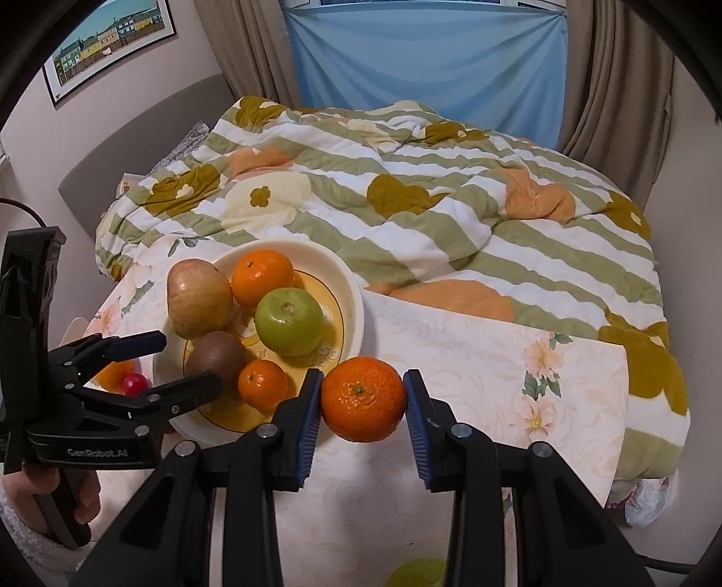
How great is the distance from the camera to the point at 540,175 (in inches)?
24.55

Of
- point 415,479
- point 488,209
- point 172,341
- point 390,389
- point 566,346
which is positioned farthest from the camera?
point 488,209

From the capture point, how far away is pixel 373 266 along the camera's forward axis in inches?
17.52

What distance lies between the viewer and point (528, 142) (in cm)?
75.2

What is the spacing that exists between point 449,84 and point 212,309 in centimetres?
131.8

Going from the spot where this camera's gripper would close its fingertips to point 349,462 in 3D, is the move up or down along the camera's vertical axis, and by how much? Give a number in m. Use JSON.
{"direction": "down", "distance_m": 0.070}

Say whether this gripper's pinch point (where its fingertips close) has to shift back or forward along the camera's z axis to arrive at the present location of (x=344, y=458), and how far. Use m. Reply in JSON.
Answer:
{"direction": "forward", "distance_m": 0.044}

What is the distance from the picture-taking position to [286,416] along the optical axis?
0.271 ft

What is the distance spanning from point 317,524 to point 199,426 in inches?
4.48

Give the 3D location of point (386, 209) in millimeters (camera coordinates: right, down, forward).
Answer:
(52, -214, 572)

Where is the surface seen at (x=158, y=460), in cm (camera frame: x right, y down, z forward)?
(-8.2, 6.2, 7.7)

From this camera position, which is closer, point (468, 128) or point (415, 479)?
point (415, 479)

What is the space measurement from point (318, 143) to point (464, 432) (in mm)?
873

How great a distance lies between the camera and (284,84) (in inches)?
40.53

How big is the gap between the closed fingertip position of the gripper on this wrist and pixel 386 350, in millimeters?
88

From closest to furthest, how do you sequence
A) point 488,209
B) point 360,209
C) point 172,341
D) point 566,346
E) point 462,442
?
point 462,442, point 566,346, point 172,341, point 488,209, point 360,209

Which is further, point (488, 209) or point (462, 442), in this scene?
point (488, 209)

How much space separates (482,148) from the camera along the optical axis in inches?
27.29

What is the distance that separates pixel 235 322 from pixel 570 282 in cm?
54.8

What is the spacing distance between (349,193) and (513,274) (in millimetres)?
401

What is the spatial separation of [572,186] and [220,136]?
1.235 m

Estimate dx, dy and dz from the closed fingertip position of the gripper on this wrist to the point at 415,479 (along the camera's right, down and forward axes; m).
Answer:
(0.035, 0.079, 0.030)

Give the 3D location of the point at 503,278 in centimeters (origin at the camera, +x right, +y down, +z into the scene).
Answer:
(25.3, -5.3, 44.8)

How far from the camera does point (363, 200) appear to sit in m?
0.594

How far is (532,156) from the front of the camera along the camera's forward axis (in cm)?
68.3

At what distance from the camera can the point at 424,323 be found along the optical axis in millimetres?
238

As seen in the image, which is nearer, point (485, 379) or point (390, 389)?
point (390, 389)
